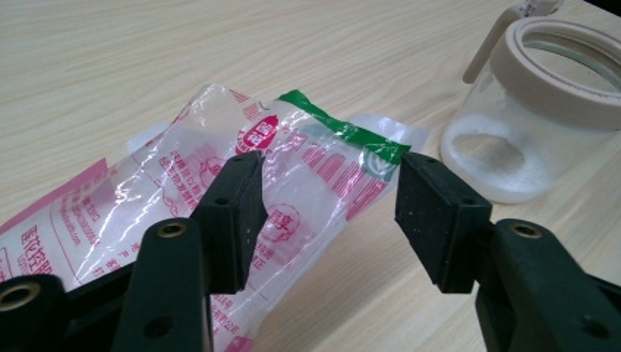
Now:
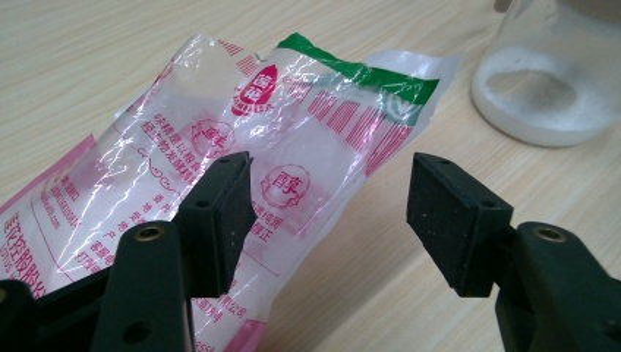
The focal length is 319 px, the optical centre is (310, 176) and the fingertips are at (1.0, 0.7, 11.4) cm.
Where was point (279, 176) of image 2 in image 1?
[273, 214]
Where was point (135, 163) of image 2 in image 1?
[150, 192]
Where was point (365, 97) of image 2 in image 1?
[350, 152]
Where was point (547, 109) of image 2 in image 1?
[499, 170]
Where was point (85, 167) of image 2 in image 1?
[105, 192]
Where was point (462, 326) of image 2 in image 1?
out of view
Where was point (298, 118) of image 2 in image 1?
[292, 164]
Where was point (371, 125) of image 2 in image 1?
[354, 177]
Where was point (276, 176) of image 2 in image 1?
[270, 213]
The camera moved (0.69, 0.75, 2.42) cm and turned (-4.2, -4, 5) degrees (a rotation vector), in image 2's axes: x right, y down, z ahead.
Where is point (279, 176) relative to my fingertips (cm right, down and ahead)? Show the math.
In image 1: (273, 214)
Lens distortion: small
Corrected for the turn = (273, 214) rotated by (4.2, 4, -5) degrees = (298, 192)
Shift in x = 298 - 279 = 19 px
Pixels from centre = 298 - 310 = -12 px
Depth = (focal length * move right - pixels from centre * move ahead) / shift = (319 * 0.69 - (-12) * 2.42) / 19 = (220.11 - (-29.04)) / 19 = 249.15 / 19 = 13.1 cm
Right of the camera = (x - centre x) * depth / focal length = (279 - 310) * 13.1 / 319 = -1.3 cm
Down from the camera = (y - centre y) * depth / focal length = (176 - 176) * 13.1 / 319 = 0.0 cm
From the fingertips = (right, down, depth) - fingertips = (-1.3, 0.0, 13.1) - (1.0, 0.7, 11.4) = (-2.3, -0.7, 1.7) cm
Between the fingers? no
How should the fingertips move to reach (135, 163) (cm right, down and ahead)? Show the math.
In image 1: (150, 192)
Lens distortion: small
Corrected for the turn = (150, 192) rotated by (4.2, 4, -5) degrees = (178, 181)
Shift in x = 178 - 135 = 43 px
Pixels from centre = 178 - 310 = -132 px
Depth = (focal length * move right - pixels from centre * move ahead) / shift = (319 * 0.69 - (-132) * 2.42) / 43 = (220.11 - (-319.44)) / 43 = 539.55 / 43 = 12.5 cm
Right of the camera = (x - centre x) * depth / focal length = (135 - 310) * 12.5 / 319 = -6.9 cm
Down from the camera = (y - centre y) * depth / focal length = (163 - 176) * 12.5 / 319 = -0.5 cm
From the fingertips = (right, down, depth) - fingertips = (-6.9, -0.5, 12.5) - (1.0, 0.7, 11.4) = (-7.9, -1.2, 1.1) cm
Between the fingers? no
